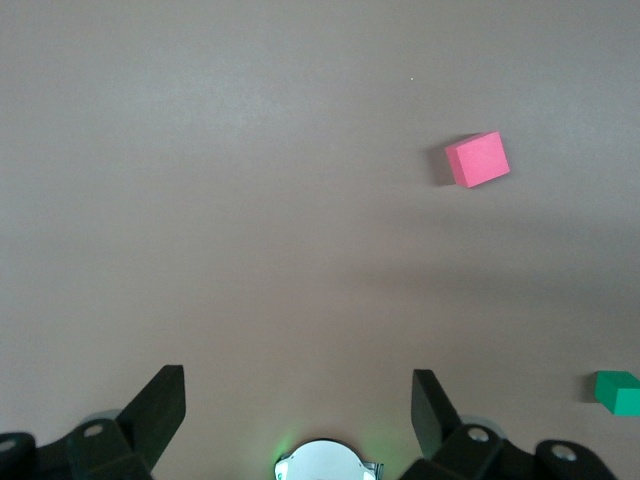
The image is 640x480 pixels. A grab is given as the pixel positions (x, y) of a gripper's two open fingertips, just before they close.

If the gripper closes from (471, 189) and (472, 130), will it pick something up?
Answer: Yes

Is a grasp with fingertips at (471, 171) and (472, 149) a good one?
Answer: No

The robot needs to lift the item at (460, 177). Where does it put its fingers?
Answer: [[468, 129], [481, 189]]

